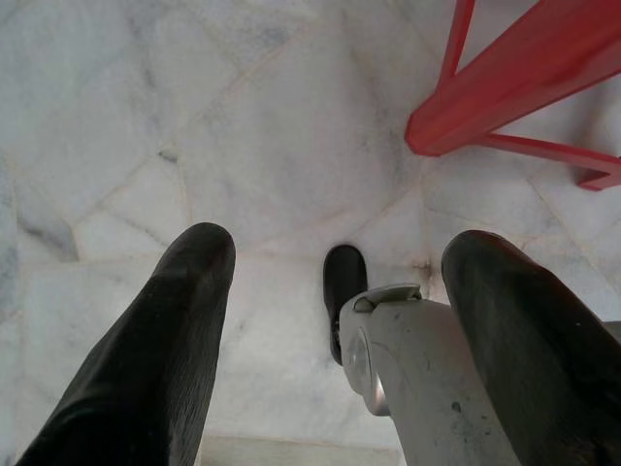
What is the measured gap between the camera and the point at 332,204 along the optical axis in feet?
2.10

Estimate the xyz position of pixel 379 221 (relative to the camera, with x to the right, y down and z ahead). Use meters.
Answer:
(0.106, -0.022, 0.642)

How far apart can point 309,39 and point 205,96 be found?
0.624 ft

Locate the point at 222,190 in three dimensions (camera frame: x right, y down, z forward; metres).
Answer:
(-0.152, -0.073, 0.644)

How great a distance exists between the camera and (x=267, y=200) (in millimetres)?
643

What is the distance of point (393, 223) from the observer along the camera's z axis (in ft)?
2.11

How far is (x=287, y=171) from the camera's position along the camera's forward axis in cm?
63.9

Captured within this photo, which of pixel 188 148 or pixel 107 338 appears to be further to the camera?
pixel 188 148

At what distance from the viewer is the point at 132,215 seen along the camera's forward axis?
0.65m

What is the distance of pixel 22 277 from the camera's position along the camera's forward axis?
664 mm

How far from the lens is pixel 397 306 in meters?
0.26

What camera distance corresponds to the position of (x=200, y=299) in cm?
7.2

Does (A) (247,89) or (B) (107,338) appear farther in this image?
(A) (247,89)

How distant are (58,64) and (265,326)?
1.794ft

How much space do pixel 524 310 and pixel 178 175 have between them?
640 mm

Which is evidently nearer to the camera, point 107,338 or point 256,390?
point 107,338

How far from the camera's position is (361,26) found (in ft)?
2.04

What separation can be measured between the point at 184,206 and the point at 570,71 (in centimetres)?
54.2

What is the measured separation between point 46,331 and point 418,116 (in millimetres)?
720

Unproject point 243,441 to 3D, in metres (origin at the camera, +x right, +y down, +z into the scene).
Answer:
(-0.124, 0.354, 0.675)

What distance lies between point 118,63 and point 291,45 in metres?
0.28
